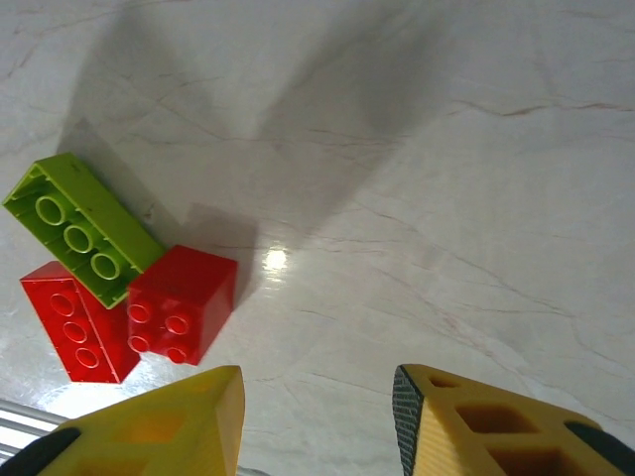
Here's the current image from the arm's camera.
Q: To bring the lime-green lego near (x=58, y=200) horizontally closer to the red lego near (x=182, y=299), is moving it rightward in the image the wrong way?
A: no
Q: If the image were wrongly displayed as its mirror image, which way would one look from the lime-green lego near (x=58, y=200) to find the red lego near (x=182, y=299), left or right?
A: left
